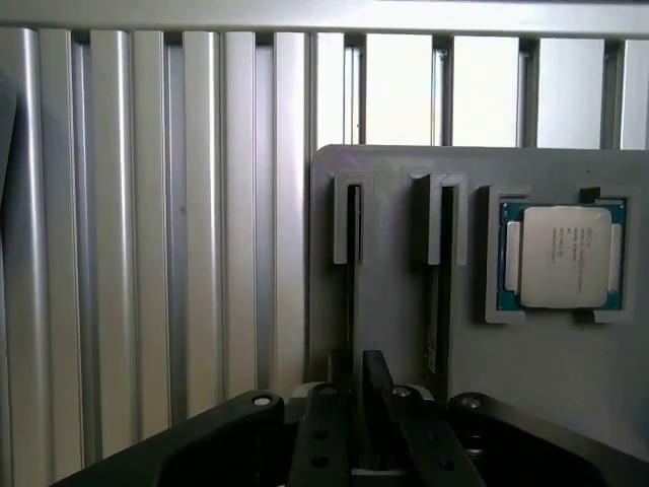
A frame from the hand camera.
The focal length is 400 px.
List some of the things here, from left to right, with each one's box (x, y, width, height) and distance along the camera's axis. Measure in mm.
- gray plastic tray: [308, 146, 341, 314]; 177 mm
- silver CPU processor: [505, 206, 117, 102]; 163 mm

